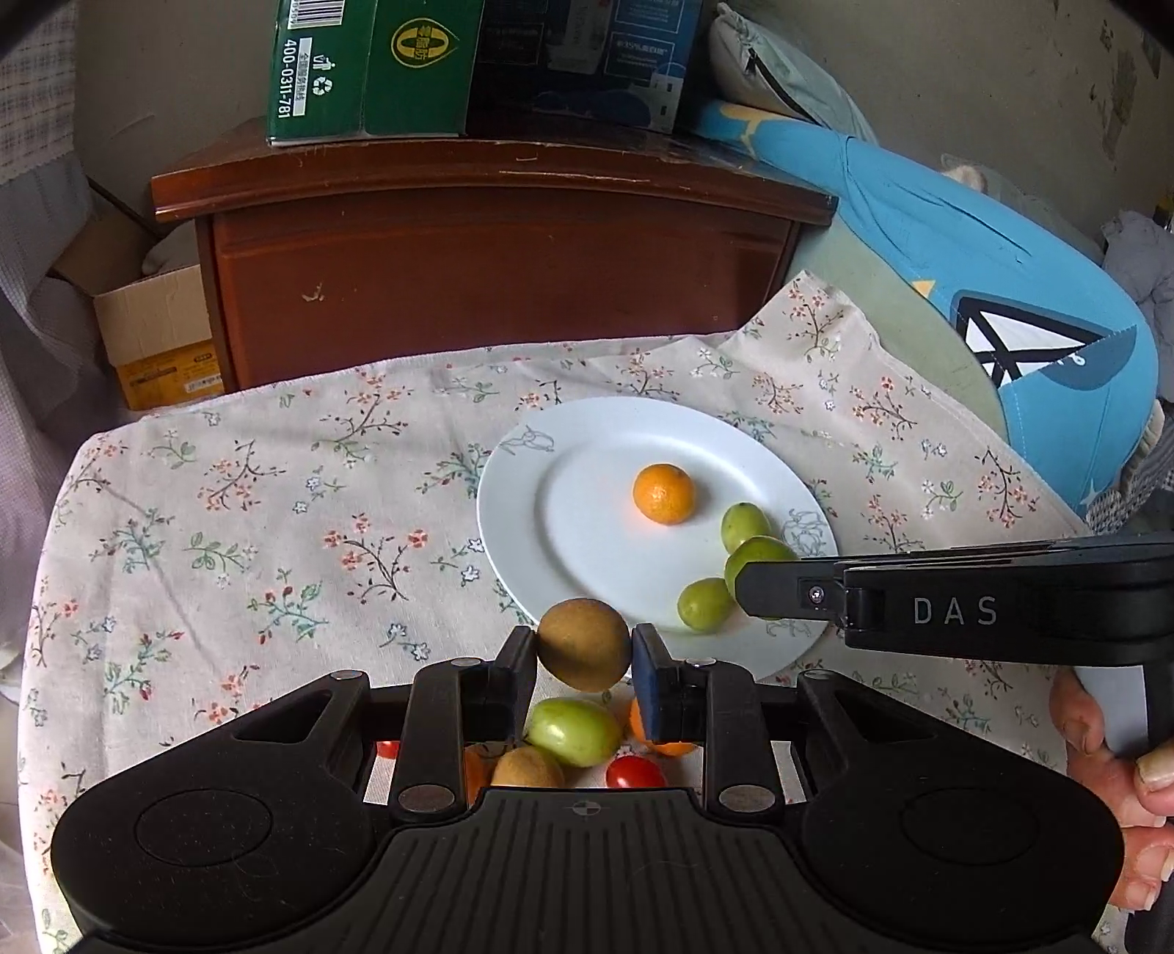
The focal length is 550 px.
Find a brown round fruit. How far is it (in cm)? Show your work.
Position in the image: (585, 643)
Edges: (584, 598), (584, 691)
Span in the image = 691 - 598 = 93 px
Physical span ~ 2.6 cm
Depth = focal length * physical span / span in the image = 550 * 2.6 / 93 = 15.4 cm
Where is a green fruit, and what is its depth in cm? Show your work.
Position in the image: (703, 604)
Edges: (694, 582), (716, 630)
Span in the image = sqrt((716 - 694)**2 + (630 - 582)**2) = 53 px
Physical span ~ 2.4 cm
Depth = focal length * physical span / span in the image = 550 * 2.4 / 53 = 24.9 cm
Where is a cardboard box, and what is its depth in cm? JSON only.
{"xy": [356, 67], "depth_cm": 19.7}
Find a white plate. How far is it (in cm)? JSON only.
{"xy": [564, 531], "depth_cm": 28.3}
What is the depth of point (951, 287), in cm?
30.0
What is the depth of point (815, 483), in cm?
36.1
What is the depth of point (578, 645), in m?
0.140
